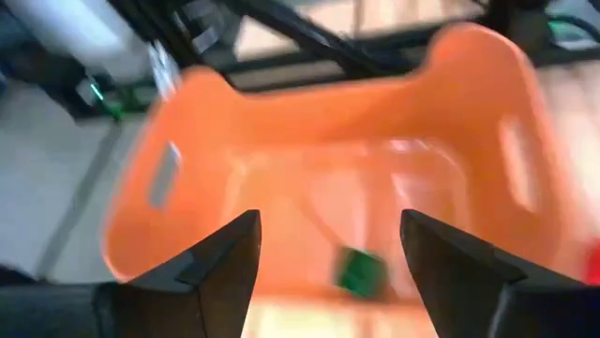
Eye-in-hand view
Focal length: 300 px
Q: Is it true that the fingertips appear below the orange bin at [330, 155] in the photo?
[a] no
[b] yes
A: b
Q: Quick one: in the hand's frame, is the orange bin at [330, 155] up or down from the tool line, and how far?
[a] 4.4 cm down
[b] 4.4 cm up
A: a
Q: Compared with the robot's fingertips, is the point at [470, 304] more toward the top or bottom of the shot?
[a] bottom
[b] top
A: a
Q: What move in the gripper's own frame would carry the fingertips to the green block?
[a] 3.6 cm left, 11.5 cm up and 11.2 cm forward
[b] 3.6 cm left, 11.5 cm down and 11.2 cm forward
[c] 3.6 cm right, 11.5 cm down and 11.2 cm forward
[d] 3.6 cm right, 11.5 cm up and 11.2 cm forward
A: c
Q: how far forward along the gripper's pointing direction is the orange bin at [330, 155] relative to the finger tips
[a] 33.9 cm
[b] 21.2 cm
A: b
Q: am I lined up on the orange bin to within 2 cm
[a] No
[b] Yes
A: a
